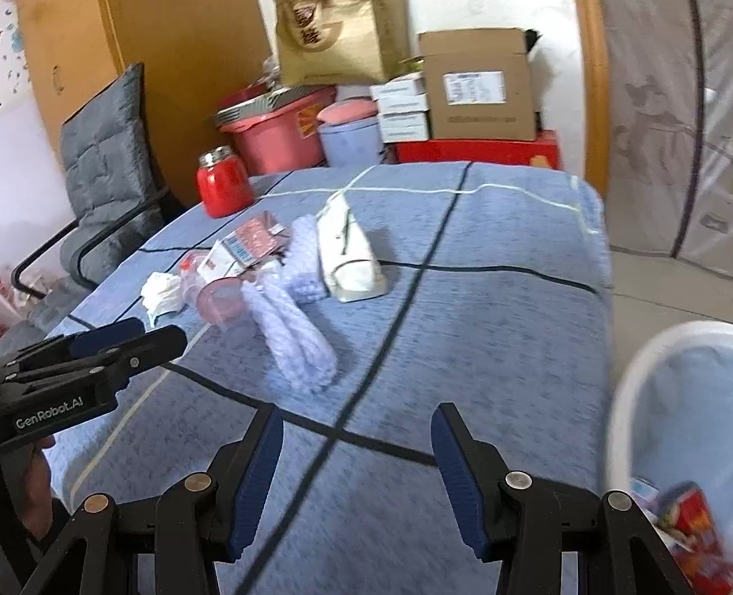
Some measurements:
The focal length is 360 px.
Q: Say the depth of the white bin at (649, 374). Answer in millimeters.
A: I'd estimate 169 millimeters.
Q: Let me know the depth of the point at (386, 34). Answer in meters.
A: 0.670 meters.
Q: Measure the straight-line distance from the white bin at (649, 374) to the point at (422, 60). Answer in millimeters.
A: About 761 millimeters, straight-line.
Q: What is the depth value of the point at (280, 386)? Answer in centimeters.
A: 21.8 centimeters, roughly.
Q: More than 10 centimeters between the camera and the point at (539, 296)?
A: yes
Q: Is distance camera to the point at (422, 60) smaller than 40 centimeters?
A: no
